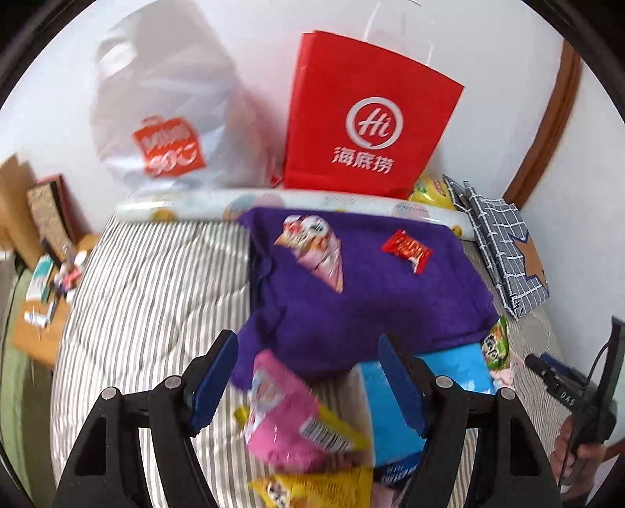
Which is at less depth: the spot at x=144, y=273 or the spot at x=326, y=152? Answer in a sentence.
The spot at x=144, y=273 is nearer the lens.
Which one is closer up, the spot at x=281, y=224 or the spot at x=462, y=430? Answer in a sentence.
The closer one is the spot at x=462, y=430.
At what distance from the camera does the spot at x=428, y=315 appear? (in millimetres) Roughly is fine. Tell me briefly.
About 283 millimetres.
Let me know the depth of the spot at x=197, y=232. (in millimetres) Roughly is fine. Answer in a sentence.
The depth is 305 millimetres.
In three-dimensional space, how far apart are the spot at x=326, y=152 and the spot at x=364, y=351? (in millimetres) Roughly is fine. Tell me briefly.
approx 275 millimetres
Along the viewing direction, how far away is the spot at x=364, y=351? (in millimetres) Roughly is fine. Tell me briefly.
238 millimetres, roughly.
